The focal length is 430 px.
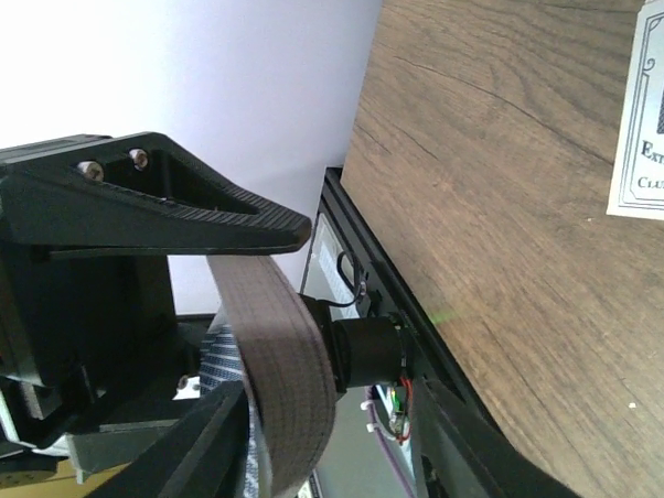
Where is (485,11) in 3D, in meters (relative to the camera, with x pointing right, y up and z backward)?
(0.109, 0.169, -0.305)

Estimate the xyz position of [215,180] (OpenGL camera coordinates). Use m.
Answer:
(-0.038, 0.023, -0.141)

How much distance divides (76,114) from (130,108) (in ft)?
0.197

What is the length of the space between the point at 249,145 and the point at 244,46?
0.410 feet

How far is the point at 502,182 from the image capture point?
0.959ft

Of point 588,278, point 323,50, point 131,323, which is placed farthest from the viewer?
point 323,50

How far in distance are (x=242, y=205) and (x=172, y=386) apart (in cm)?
8.1

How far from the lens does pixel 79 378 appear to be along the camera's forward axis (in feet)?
0.486

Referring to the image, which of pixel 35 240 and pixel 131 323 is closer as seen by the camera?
pixel 35 240

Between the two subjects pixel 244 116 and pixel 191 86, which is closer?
pixel 191 86

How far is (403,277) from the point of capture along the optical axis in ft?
1.380

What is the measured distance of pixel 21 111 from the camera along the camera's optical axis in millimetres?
472

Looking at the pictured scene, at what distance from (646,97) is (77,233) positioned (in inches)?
8.71

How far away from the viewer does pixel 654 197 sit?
0.182 meters

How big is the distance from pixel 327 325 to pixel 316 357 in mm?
286

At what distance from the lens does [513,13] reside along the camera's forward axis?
11.05 inches

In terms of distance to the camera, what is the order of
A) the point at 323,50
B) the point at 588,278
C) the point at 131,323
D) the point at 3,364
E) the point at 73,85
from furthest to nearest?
the point at 323,50
the point at 73,85
the point at 588,278
the point at 131,323
the point at 3,364

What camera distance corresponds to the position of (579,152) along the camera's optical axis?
9.30 inches

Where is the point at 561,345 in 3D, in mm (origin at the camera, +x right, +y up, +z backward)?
(132, -55, -249)

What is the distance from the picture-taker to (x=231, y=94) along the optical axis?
52.8 cm

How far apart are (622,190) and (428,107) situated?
0.211 m

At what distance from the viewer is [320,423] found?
94mm

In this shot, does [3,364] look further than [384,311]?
No
